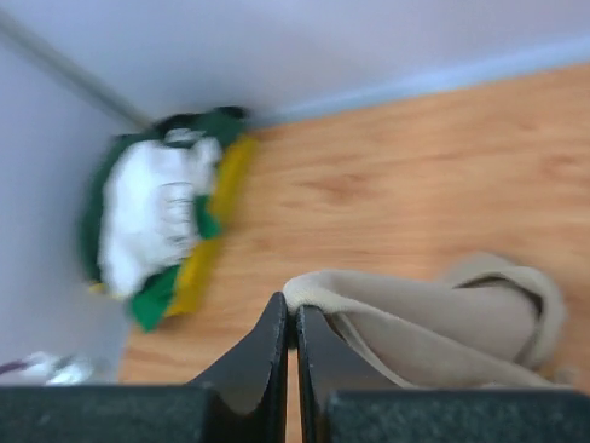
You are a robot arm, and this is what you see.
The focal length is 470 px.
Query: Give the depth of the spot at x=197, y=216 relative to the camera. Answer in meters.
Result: 0.784 meters
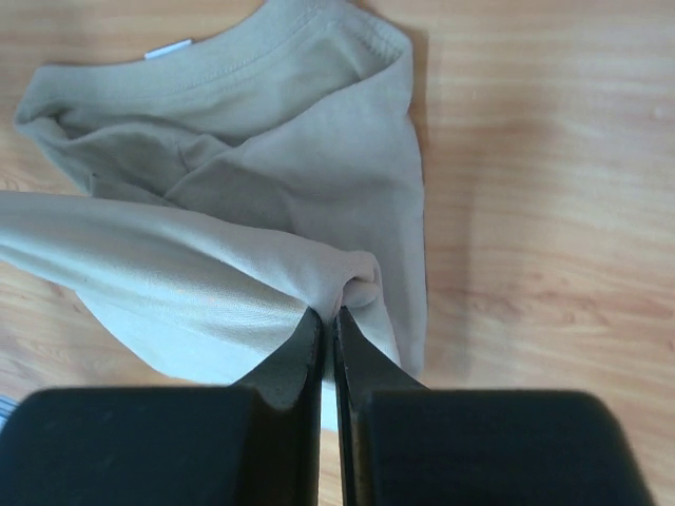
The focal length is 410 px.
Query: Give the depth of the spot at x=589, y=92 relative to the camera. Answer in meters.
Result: 0.143 meters
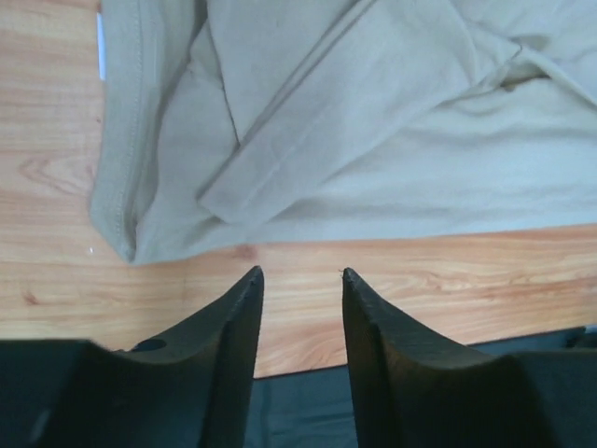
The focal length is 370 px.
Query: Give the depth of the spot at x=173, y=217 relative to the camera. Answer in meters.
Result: 0.226 meters
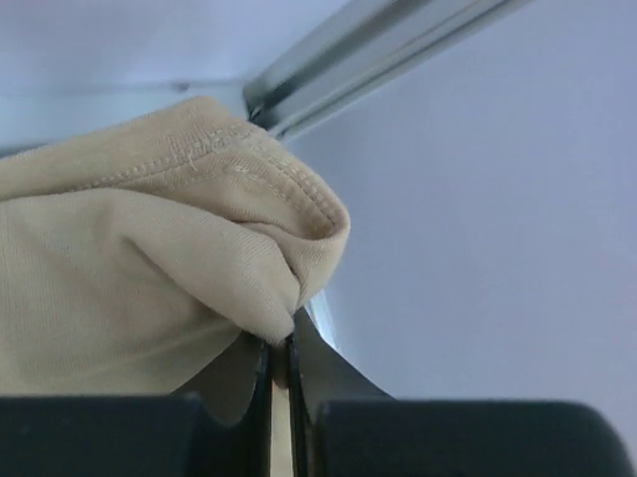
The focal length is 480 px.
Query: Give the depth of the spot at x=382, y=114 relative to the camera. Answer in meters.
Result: 0.230 meters
